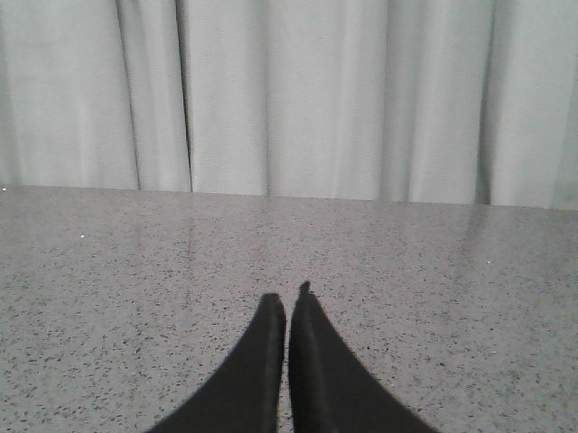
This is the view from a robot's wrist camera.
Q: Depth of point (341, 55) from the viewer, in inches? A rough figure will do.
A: It's about 23 inches away.
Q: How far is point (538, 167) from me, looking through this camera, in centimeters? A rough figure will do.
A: Point (538, 167) sits about 61 centimeters away.
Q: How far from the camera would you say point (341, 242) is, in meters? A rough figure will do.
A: 0.47 meters.
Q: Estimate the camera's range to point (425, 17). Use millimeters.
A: Around 578 millimeters.
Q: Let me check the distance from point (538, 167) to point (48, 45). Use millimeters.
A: Approximately 677 millimeters.
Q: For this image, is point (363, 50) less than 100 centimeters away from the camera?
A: yes
